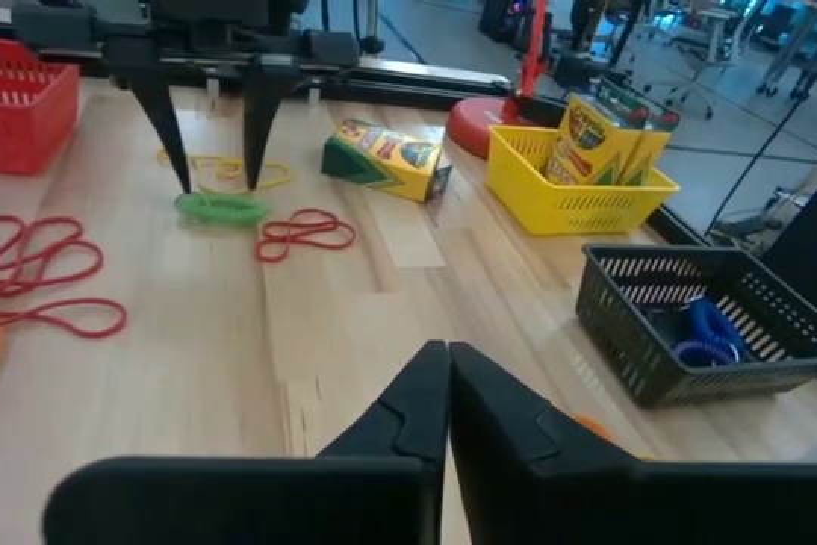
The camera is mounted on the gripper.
> Should a person facing the camera turn left to look at the black basket at (642, 279)?
yes
> Which side of the image, left or right, is nearer to the yellow bin at (554, 209)?
right
> Is the right half of the image free of the black basket at (642, 279)?
no
